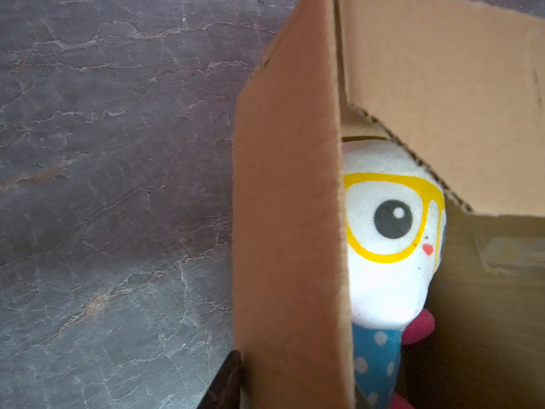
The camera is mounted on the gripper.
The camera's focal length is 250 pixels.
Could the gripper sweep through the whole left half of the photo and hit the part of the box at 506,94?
No
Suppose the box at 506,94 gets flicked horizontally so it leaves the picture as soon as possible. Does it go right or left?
Right
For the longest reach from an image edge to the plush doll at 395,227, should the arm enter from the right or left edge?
Left
